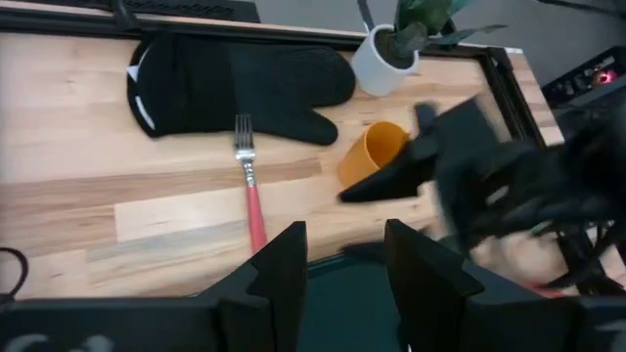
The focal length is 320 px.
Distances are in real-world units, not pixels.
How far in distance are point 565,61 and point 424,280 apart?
11.613 feet

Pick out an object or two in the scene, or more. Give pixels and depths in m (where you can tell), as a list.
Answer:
- orange-yellow cup (374, 154)
- red-handled fork (249, 186): 0.425 m

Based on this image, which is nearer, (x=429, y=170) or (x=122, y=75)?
(x=429, y=170)

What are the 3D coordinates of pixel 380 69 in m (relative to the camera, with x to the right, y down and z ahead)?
(0.103, -0.177, 0.512)

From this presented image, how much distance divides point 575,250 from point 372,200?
0.60m

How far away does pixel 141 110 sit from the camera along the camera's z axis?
38.8cm

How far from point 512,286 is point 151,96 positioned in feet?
1.41

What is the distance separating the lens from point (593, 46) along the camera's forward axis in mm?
2983

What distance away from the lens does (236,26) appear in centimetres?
48.2

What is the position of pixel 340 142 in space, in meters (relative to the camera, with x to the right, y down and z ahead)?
(0.040, -0.059, 0.510)

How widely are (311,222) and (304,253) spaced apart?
359 mm

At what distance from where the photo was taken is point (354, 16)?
192.7 centimetres

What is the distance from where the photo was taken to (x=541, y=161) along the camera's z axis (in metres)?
0.21

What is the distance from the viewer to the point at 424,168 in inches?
9.86

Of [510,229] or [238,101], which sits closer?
[510,229]

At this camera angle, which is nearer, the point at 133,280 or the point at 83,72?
the point at 133,280

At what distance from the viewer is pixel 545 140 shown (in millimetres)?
721

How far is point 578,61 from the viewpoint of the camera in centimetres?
276.7
